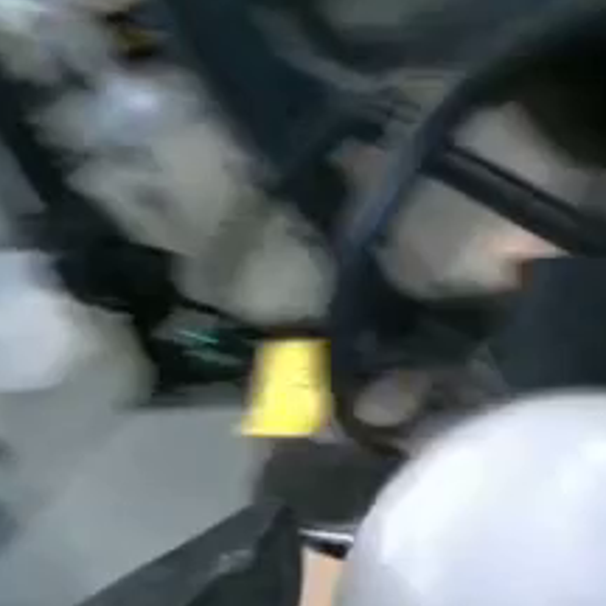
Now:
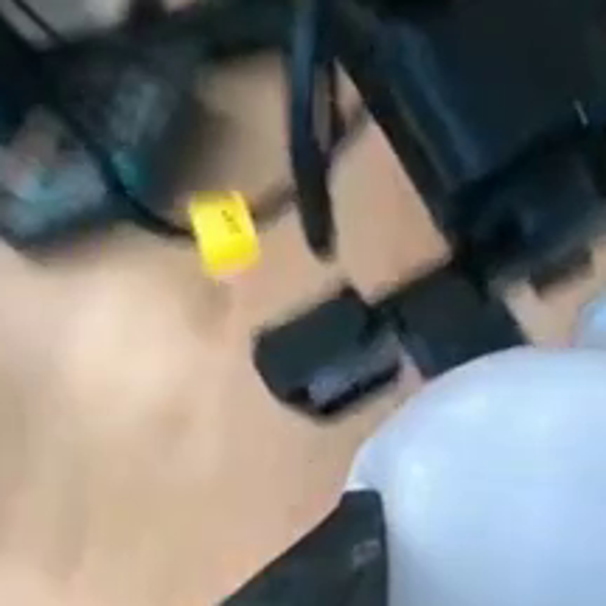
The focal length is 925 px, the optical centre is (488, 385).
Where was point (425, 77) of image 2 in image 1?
moved
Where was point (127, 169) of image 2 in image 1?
hidden
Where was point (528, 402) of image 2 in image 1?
moved
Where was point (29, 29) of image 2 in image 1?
[410, 283]
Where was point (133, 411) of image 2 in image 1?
out of view
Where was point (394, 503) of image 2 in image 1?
moved
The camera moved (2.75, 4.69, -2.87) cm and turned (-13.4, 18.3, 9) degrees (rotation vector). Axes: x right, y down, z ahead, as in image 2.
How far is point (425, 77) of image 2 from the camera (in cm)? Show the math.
In image 1: it moved, so can't triangulate
Depth ≈ 19.8 cm
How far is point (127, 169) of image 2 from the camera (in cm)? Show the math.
In image 1: hidden, so can't triangulate
Depth ≈ 52.0 cm
